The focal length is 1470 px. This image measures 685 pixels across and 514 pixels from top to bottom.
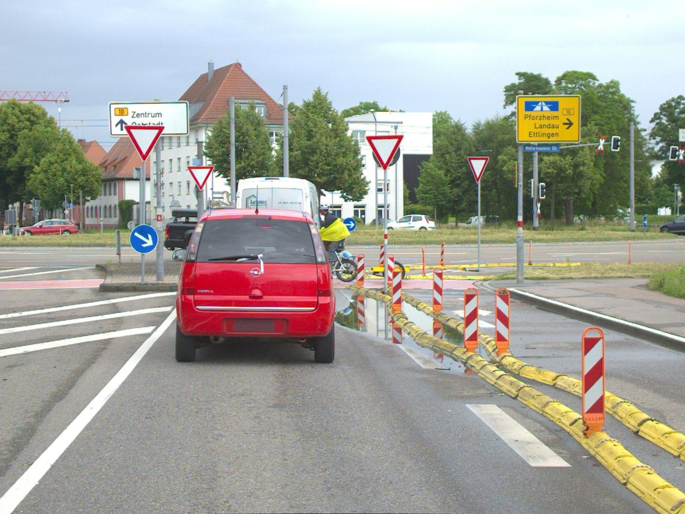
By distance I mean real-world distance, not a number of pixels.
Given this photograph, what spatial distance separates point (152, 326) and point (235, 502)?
1217cm

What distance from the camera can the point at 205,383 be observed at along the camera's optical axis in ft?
43.6

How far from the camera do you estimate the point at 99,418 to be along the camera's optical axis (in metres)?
10.9

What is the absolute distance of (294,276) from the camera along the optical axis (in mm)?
14886

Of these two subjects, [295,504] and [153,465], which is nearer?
[295,504]

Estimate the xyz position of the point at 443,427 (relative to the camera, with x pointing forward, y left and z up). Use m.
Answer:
(10.70, -0.74, -1.23)

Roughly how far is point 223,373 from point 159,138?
53.0 feet

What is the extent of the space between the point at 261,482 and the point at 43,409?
11.8 ft

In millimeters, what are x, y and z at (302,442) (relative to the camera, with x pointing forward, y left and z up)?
(9787, 263, -1230)

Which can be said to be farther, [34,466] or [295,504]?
[34,466]

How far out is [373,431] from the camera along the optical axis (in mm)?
10472

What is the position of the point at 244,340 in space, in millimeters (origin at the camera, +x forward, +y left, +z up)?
(15297, 1024, -864)

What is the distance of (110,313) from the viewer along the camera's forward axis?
22788 millimetres

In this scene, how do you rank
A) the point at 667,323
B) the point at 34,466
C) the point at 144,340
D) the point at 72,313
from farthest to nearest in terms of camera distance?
1. the point at 72,313
2. the point at 667,323
3. the point at 144,340
4. the point at 34,466

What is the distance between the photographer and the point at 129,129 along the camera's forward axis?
33766mm

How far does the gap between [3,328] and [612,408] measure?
10802 mm

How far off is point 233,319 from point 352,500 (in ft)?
23.2

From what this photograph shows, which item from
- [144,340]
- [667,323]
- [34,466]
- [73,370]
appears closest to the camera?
[34,466]

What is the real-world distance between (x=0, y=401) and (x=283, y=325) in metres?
3.70

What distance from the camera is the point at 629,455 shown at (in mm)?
8951

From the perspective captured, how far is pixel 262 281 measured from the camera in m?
14.8

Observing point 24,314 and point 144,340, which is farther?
point 24,314

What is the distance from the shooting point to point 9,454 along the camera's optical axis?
924cm
